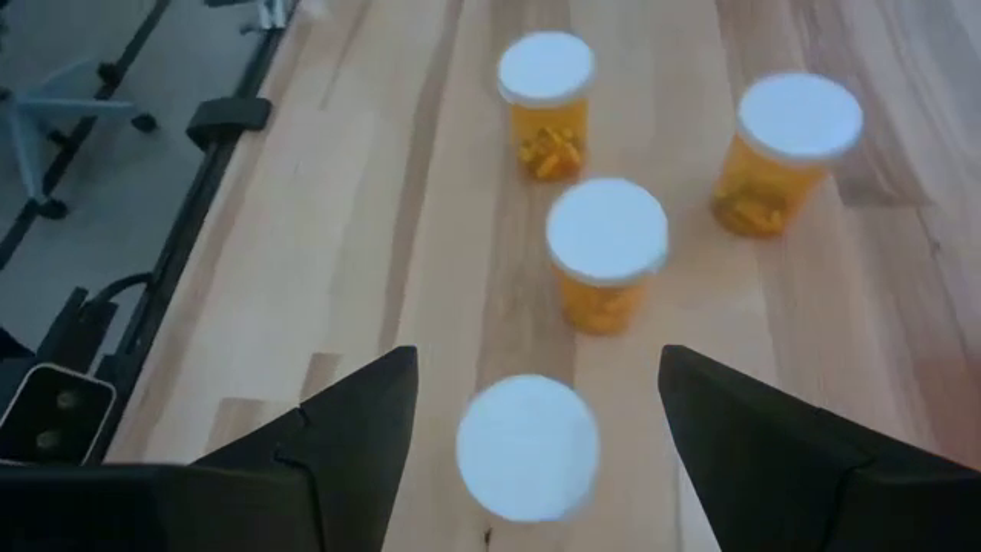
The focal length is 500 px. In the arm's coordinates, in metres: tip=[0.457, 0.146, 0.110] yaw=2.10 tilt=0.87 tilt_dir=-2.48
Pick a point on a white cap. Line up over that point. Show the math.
White cap: pixel (526, 434)
Spot straight below the gripper: (552, 420)
Offset right in the picture ~ -0.008 m
Offset up in the picture ~ -0.004 m
Picture right, in the arm's axes = (cos(yaw), sin(yaw)) = (cos(2.10), sin(2.10)) = (-0.505, 0.863)
Picture up, in the arm's axes = (-sin(yaw), cos(yaw)) = (-0.863, -0.505)
Move = offset right * picture right + offset up * picture up = -0.008 * (-0.505, 0.863) + (-0.004) * (-0.863, -0.505) = (0.007, -0.005) m
New position = tip + move = (0.457, 0.146) + (0.007, -0.005) = (0.464, 0.141) m
Length of the move = sqrt(0.007**2 + (-0.005)**2) = 0.009 m
Already lined up (within 0.02 m)? 0.009 < 0.02, so yes
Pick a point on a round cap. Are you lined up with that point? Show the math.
Round cap: pixel (546, 68)
Spot straight below the gripper: (552, 420)
Offset right in the picture ~ 0.007 m
Offset up in the picture ~ 0.162 m
Picture right, in the arm's axes = (cos(yaw), sin(yaw)) = (cos(2.10), sin(2.10)) = (-0.505, 0.863)
Picture up, in the arm's axes = (-sin(yaw), cos(yaw)) = (-0.863, -0.505)
Move = offset right * picture right + offset up * picture up = 0.007 * (-0.505, 0.863) + 0.162 * (-0.863, -0.505) = (-0.143, -0.076) m
New position = tip + move = (0.457, 0.146) + (-0.143, -0.076) = (0.314, 0.070) m
Length of the move = sqrt((-0.143)**2 + (-0.076)**2) = 0.162 m
Lined up (within 0.02 m)? 0.162 >= 0.02, so no
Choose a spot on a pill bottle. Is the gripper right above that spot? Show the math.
Pill bottle: pixel (799, 129)
Spot straight below the gripper: (552, 420)
Offset right in the picture ~ 0.103 m
Offset up in the picture ~ 0.109 m
Picture right, in the arm's axes = (cos(yaw), sin(yaw)) = (cos(2.10), sin(2.10)) = (-0.505, 0.863)
Picture up, in the arm's axes = (-sin(yaw), cos(yaw)) = (-0.863, -0.505)
Move = offset right * picture right + offset up * picture up = 0.103 * (-0.505, 0.863) + 0.109 * (-0.863, -0.505) = (-0.146, 0.034) m
New position = tip + move = (0.457, 0.146) + (-0.146, 0.034) = (0.311, 0.180) m
Length of the move = sqrt((-0.146)**2 + 0.034**2) = 0.150 m
Lined up (within 0.02 m)? 0.150 >= 0.02, so no
